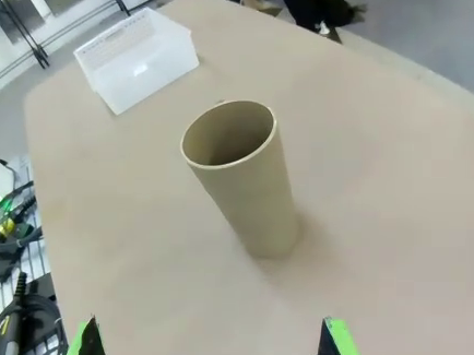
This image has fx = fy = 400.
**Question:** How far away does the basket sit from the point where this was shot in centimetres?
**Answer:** approximately 68 cm

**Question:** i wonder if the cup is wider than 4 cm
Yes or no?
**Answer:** yes

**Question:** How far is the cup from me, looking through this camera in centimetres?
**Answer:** approximately 32 cm

